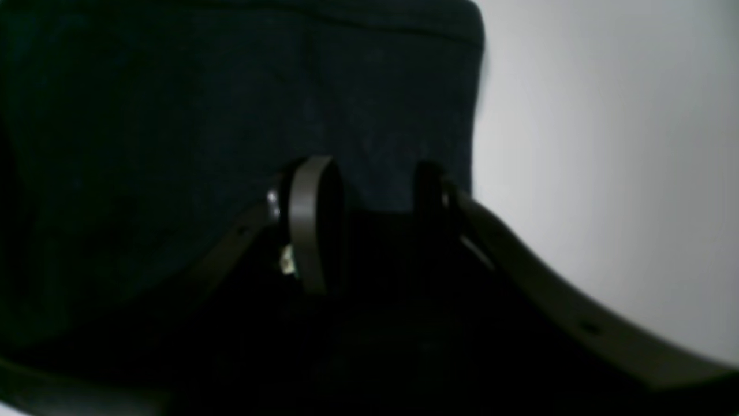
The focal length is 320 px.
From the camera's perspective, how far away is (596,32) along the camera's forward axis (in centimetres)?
14.7

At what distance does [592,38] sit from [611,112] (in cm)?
3.6

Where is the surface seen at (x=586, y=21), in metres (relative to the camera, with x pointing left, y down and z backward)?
(-0.101, -0.087, -0.146)

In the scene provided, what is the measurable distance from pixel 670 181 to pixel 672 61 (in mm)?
60

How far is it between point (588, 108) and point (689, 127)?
0.201 ft

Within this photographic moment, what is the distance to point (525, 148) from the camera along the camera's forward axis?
0.456ft

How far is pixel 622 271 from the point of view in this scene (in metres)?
0.148

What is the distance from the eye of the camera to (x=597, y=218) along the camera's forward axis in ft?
0.478

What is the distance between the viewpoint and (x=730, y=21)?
0.164 meters

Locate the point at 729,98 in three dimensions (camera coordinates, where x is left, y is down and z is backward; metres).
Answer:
(-0.189, -0.058, -0.163)

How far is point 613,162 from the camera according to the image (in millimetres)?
148

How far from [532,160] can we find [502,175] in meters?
0.016

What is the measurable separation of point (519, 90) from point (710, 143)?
11.3cm

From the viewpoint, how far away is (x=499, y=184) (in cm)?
13.6

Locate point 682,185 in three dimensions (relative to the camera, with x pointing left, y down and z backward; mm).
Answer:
(-156, -12, -156)

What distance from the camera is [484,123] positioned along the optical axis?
0.441 ft

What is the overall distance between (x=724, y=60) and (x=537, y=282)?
20.4 cm

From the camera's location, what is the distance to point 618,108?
14.9cm
